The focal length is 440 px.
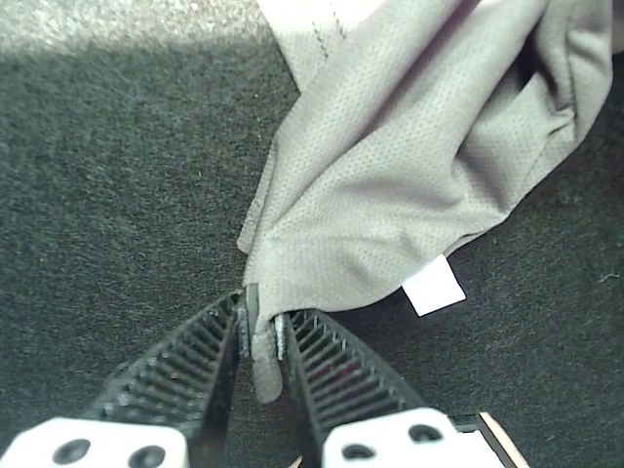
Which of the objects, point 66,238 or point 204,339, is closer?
point 204,339

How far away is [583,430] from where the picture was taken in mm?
151

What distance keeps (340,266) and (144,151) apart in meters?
0.072

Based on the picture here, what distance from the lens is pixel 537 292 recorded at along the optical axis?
0.139 meters

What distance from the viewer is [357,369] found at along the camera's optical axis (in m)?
0.094

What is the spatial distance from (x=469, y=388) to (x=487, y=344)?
17 mm

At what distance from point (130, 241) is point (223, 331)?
61 mm

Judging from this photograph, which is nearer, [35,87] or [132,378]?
[132,378]

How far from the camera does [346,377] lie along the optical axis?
92 mm

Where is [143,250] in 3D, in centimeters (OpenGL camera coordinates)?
(-5.4, -0.8, -15.1)

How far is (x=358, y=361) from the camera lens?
0.313ft

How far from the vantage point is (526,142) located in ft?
0.391

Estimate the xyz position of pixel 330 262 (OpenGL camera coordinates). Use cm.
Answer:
(0.8, -1.0, -12.3)

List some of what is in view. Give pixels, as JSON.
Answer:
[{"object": "grey shirt", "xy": [409, 166]}, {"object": "white tag", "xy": [434, 289]}]

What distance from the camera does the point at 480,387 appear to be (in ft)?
0.486

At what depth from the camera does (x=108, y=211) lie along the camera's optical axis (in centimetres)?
14.7

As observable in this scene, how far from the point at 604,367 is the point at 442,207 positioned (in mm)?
80
